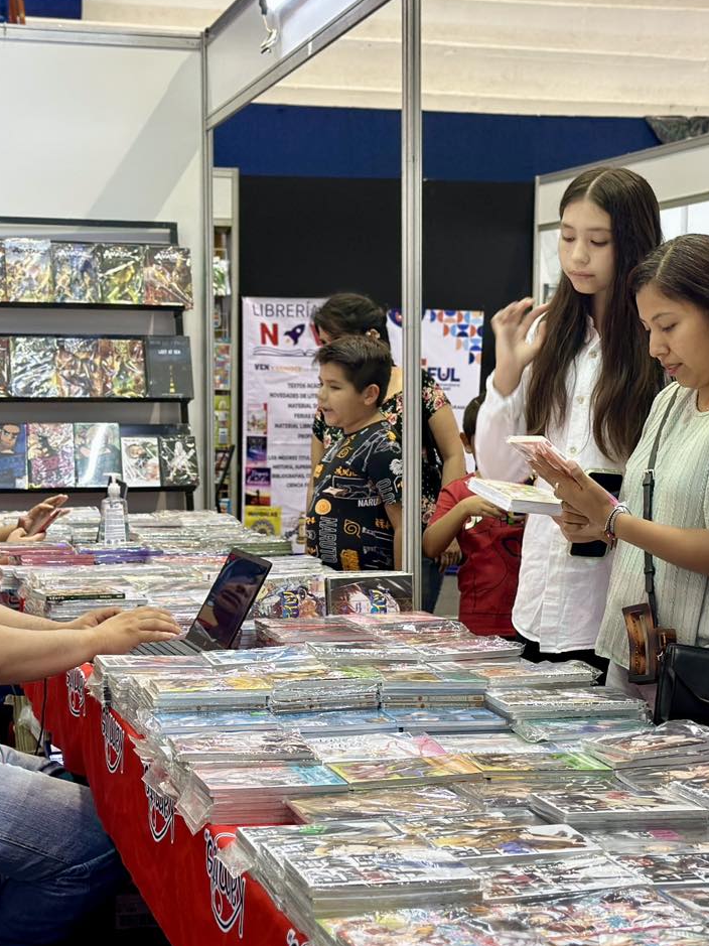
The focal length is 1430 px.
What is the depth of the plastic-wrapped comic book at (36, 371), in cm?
595.7
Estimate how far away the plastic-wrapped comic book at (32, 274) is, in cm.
595.7
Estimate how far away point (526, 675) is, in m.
2.428
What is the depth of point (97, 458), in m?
6.035
